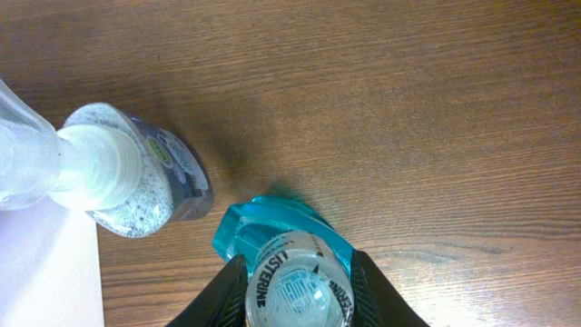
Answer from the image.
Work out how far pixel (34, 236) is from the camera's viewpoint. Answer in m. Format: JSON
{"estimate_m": 0.258}

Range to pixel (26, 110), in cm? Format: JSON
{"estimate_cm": 10.2}

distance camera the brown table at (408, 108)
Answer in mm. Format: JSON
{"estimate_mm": 262}

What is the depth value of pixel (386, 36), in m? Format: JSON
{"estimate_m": 0.266}

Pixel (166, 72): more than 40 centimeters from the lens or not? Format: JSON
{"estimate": false}

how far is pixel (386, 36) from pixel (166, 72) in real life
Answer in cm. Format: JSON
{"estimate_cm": 20.2}

